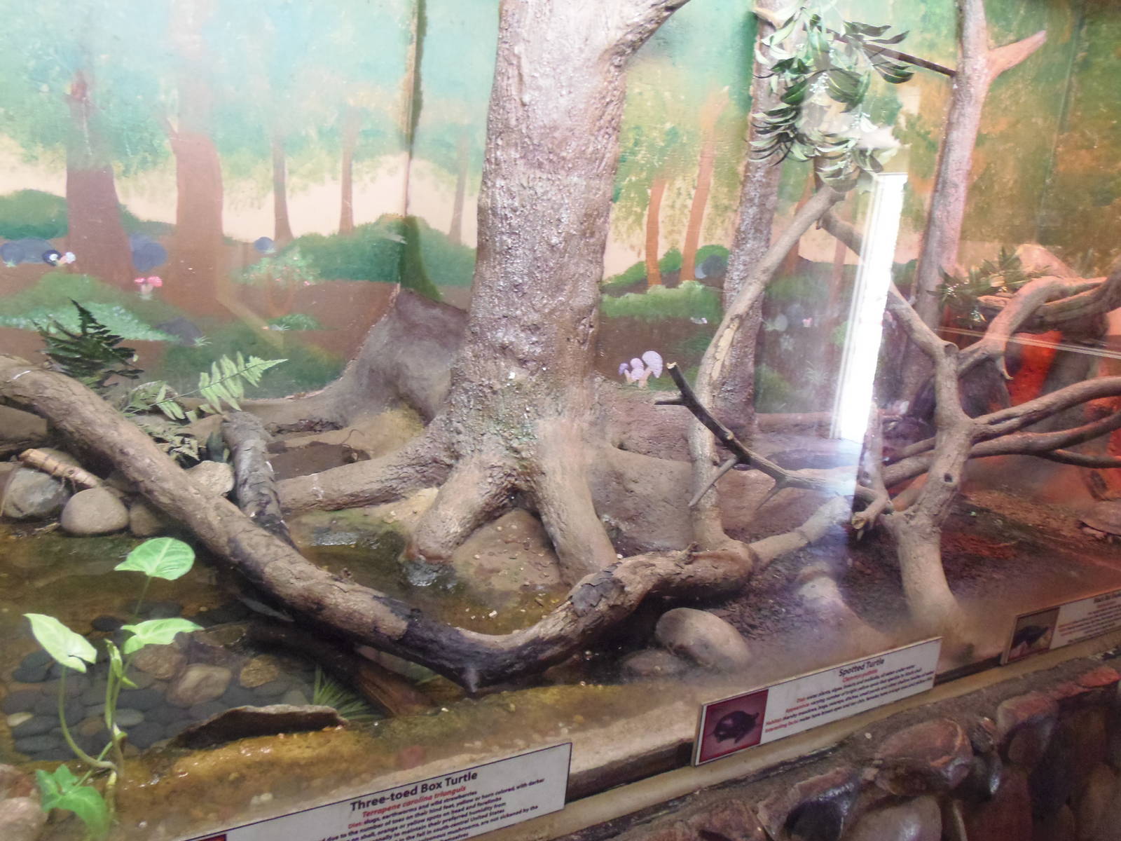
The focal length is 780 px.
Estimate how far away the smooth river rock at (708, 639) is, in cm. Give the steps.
Opposite edges: (659, 617), (750, 659)
Real size ≈ 14.7 cm
Size in pixels = √((750 - 659)² + (659 - 617)²) = 100 px
Distance = focal length × real size / size in pixels = 780 × 14.7 / 100 = 114.7 cm
